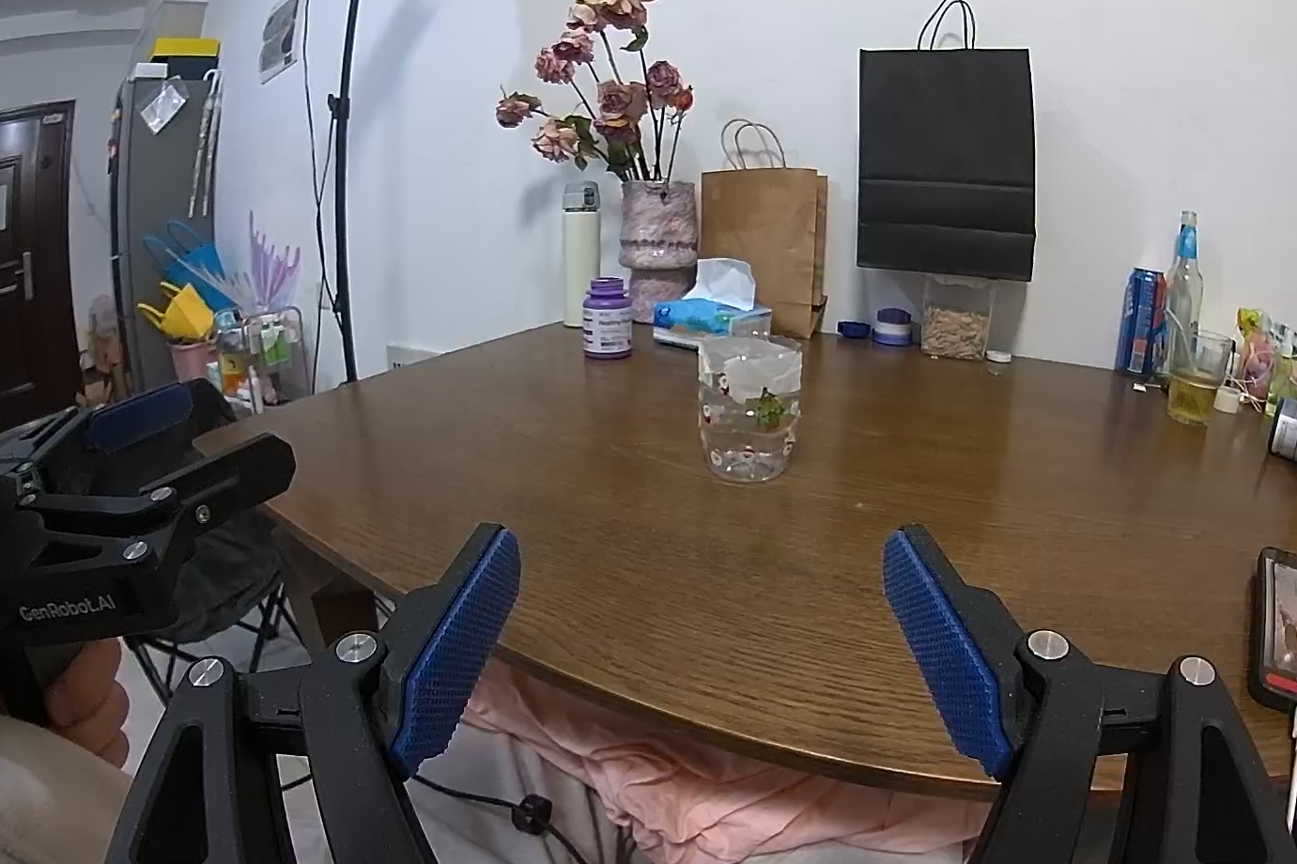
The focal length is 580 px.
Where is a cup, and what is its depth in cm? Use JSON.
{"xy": [749, 377], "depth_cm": 36.9}
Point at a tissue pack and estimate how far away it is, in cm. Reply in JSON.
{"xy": [682, 322], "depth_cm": 77.9}
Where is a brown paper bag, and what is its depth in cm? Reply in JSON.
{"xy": [760, 216], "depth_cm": 89.6}
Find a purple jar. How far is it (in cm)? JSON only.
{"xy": [609, 309], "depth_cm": 71.1}
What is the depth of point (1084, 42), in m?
0.648
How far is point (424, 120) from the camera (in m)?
1.224
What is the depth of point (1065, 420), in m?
0.523
